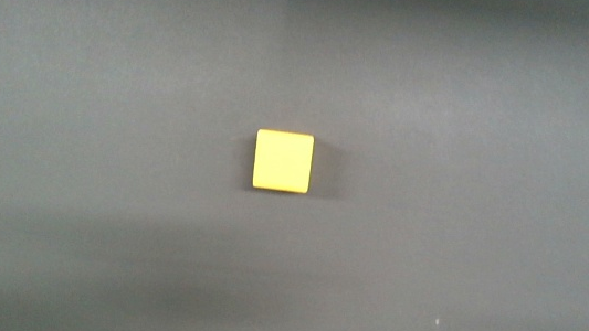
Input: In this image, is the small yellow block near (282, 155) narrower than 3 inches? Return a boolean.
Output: true
